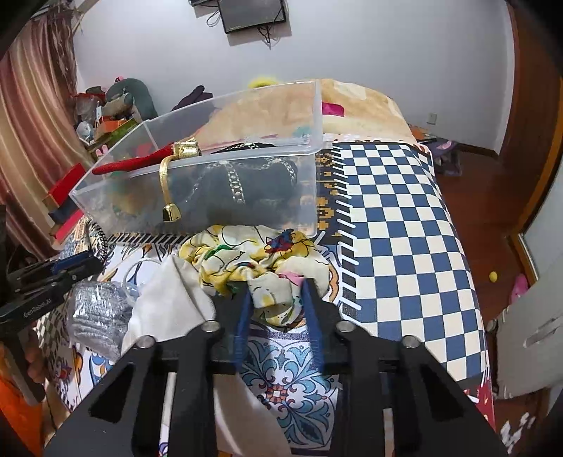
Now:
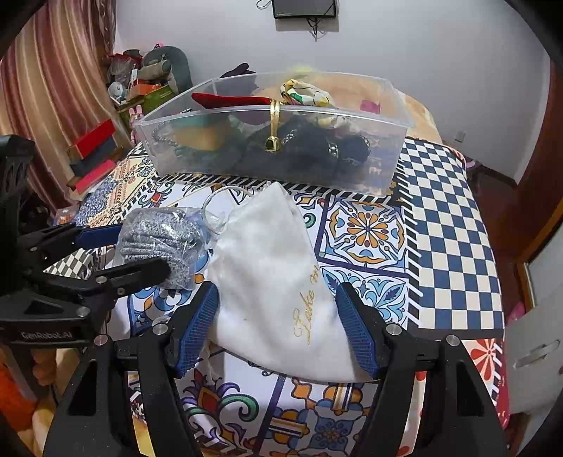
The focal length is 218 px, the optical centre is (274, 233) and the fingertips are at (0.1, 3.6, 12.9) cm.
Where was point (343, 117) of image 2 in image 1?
[231, 163]
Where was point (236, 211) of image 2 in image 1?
[143, 287]
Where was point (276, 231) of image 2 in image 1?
[169, 309]
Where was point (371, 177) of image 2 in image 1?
[301, 210]
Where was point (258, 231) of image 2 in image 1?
[153, 311]
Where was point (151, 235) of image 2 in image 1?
[89, 312]
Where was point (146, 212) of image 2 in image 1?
[84, 289]
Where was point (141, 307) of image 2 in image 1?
[98, 373]
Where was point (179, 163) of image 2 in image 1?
[119, 222]
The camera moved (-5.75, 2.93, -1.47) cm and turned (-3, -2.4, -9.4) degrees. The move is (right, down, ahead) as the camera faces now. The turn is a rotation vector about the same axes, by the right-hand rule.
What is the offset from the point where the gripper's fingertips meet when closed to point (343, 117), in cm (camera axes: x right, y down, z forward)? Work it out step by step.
Match in image 1: (231, 163)
Lens distortion: too large to triangulate
Estimated depth ~ 12.2 cm
Right of the camera ~ 4.4 cm
Down from the camera ~ -7.5 cm
Offset = (right, down, depth) - fingertips = (4.4, -7.5, 12.2) - (0.1, 3.6, 12.9) = (4.3, -11.1, -0.7) cm
Would the fingertips close on that exact spot? no
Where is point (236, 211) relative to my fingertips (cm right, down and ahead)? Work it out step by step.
Match in image 1: (143, 287)
Lens distortion: too large to triangulate
Estimated depth ~ 13.6 cm
Right of the camera = (x - centre x) * depth / focal length = (236 - 274) * 13.6 / 218 = -2.4 cm
Down from the camera = (y - centre y) * depth / focal length = (211 - 233) * 13.6 / 218 = -1.4 cm
Offset = (right, down, depth) - fingertips = (-2.4, -1.4, 13.6) - (0.1, 3.6, 12.9) = (-2.5, -5.0, 0.7) cm
Would the fingertips close on that exact spot? no
